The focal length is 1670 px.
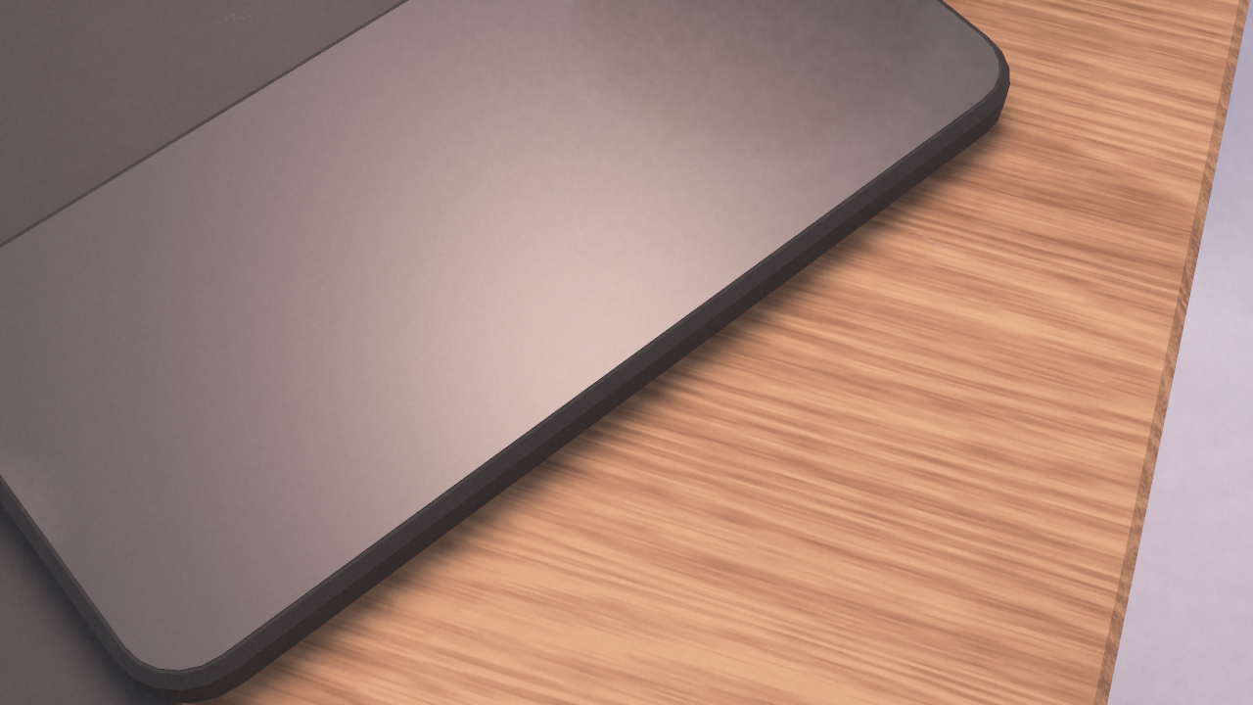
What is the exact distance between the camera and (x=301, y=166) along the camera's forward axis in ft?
0.808

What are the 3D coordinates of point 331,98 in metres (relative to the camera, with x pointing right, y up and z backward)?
(-0.045, 0.038, -0.253)

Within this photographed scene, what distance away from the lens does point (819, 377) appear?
0.780 ft

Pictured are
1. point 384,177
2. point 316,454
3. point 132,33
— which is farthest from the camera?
point 132,33

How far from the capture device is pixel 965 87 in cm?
25.3

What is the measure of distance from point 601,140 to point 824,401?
0.051 m

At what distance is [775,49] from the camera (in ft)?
0.844

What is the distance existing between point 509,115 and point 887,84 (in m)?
0.057

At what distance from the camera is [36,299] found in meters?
0.235

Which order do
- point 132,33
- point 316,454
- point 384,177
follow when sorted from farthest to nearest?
point 132,33 → point 384,177 → point 316,454

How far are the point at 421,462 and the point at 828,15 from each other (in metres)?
0.097

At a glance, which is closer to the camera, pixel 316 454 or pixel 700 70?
pixel 316 454

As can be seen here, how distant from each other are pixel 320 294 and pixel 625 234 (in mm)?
44

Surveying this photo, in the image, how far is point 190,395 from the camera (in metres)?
0.227

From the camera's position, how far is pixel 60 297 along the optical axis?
0.771 ft

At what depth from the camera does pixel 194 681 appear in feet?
0.681

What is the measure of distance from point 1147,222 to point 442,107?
10.7 cm

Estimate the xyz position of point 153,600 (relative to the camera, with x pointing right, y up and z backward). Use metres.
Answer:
(-0.060, -0.031, -0.212)

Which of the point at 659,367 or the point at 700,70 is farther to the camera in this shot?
the point at 700,70

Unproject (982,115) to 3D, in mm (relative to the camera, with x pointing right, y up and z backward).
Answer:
(54, 36, -252)

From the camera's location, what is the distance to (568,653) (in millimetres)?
217
